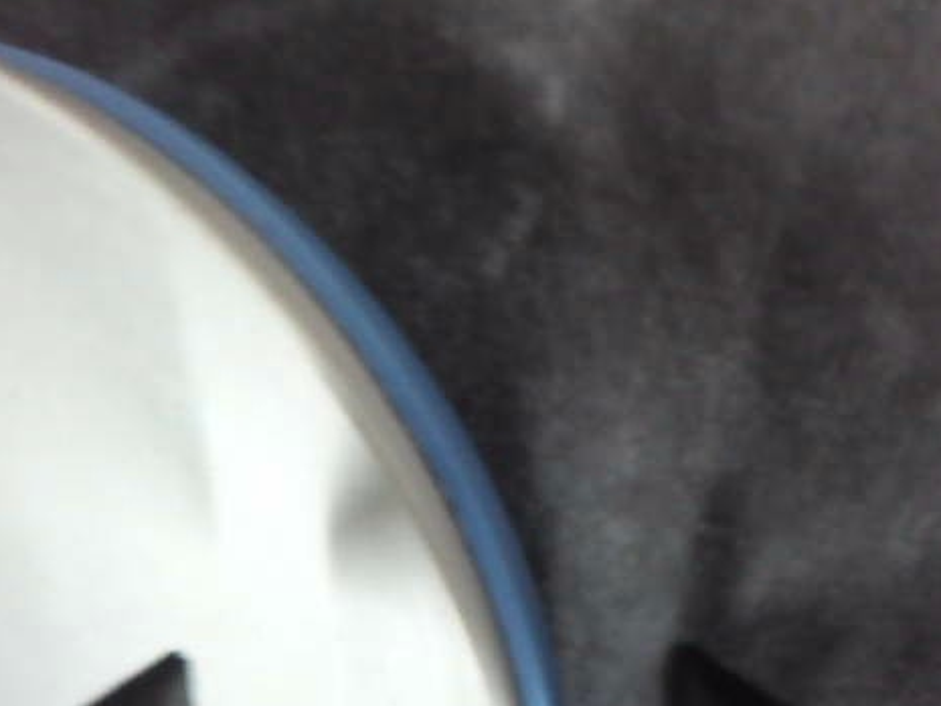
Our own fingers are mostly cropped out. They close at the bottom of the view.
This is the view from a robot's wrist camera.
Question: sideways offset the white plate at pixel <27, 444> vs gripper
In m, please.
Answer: It comes to 0.075 m to the left.

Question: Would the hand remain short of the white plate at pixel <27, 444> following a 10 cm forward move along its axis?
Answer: nope

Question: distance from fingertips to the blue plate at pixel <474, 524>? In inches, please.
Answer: 1.3 in.

